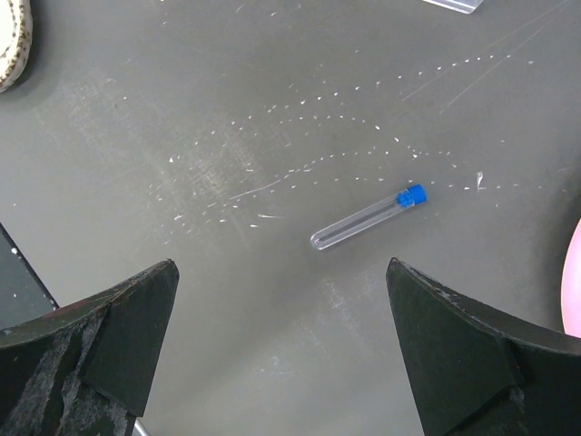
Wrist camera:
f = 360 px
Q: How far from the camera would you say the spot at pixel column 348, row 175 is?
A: Close to 25.3 centimeters.
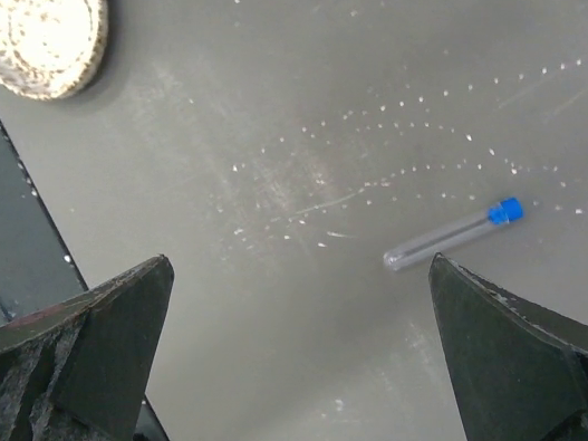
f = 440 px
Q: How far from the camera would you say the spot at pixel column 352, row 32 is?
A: Close to 27.3 centimeters.
